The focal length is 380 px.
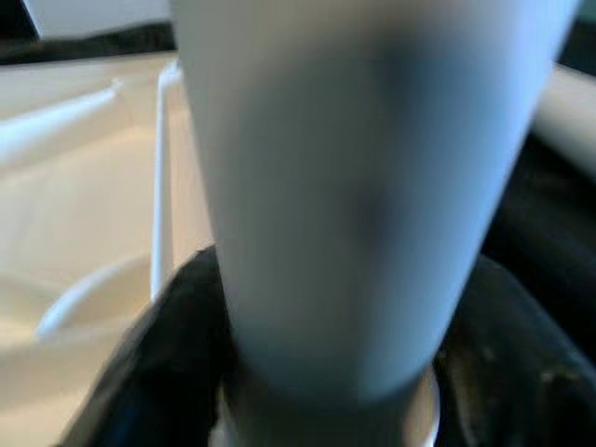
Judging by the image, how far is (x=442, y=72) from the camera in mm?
46

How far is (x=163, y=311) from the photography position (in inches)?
2.46

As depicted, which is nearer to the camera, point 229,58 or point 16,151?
point 229,58

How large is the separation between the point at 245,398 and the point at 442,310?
38 millimetres

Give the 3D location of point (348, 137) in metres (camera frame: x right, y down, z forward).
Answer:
(0.006, -0.010, 0.048)

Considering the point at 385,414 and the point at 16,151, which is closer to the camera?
the point at 385,414

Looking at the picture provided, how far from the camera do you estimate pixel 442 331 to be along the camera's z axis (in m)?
0.061

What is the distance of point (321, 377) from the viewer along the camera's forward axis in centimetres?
5.9

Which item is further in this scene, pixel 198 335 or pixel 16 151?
pixel 16 151

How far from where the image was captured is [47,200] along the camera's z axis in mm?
211

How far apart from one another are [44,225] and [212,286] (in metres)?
0.169

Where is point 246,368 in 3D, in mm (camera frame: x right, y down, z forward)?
(-9, 26, 65)

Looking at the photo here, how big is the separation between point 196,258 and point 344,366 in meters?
0.035

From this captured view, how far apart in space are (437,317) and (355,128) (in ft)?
0.104

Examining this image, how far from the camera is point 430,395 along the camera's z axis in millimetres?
68

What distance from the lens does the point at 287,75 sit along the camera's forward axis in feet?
0.150

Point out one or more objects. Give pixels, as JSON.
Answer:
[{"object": "leg", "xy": [372, 185]}]

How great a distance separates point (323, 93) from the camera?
0.151ft
